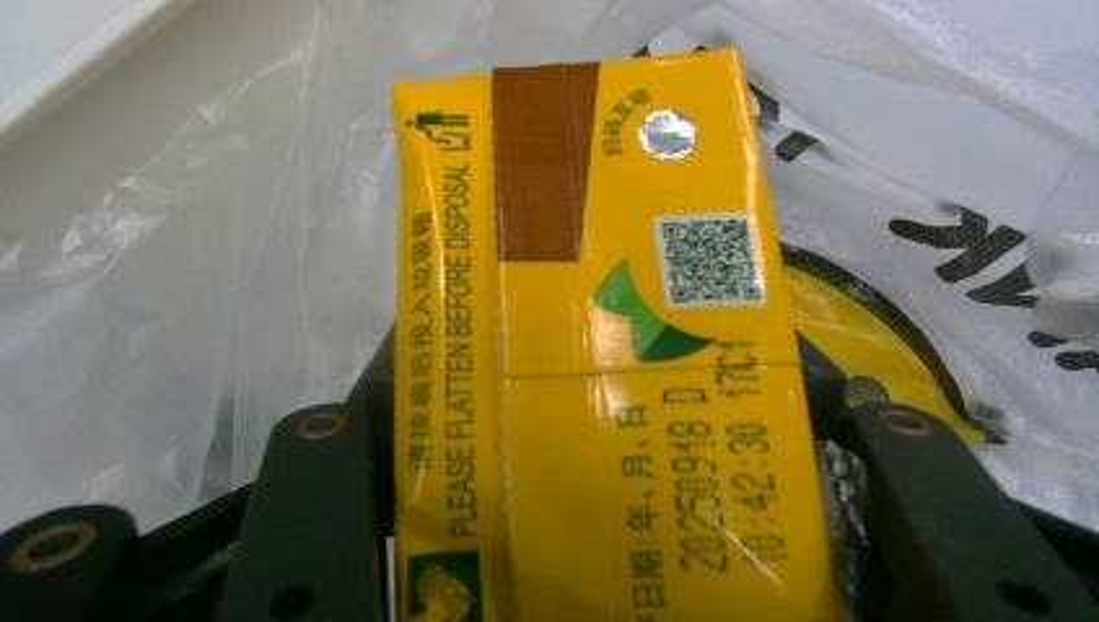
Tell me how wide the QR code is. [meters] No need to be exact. 0.01 m.
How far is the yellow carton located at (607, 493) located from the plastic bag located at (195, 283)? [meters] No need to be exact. 0.10 m.
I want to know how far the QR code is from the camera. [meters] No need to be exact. 0.07 m.
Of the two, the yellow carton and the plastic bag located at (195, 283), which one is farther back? The plastic bag.
